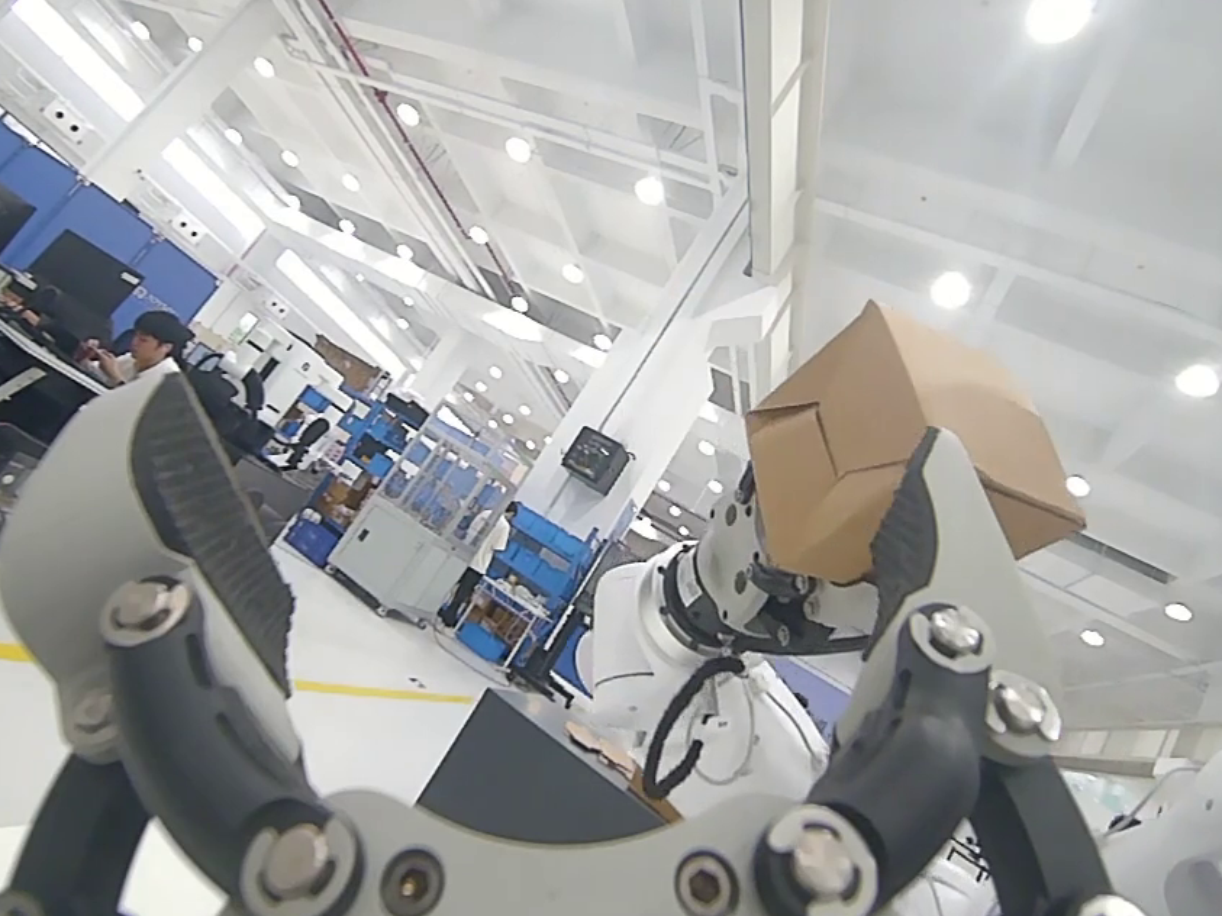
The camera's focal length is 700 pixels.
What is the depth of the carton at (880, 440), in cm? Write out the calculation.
Physical size ~ 10.7 cm
Edge pixels: (753, 462), (1037, 413)
Size in pixels = sqrt((1037 - 753)**2 + (462 - 413)**2) = 288 px
Distance from the camera = focal length * physical size / size in pixels = 700 * 10.7 / 288 = 26.0 cm
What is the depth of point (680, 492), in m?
8.056
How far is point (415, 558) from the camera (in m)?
6.428
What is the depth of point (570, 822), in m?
1.128
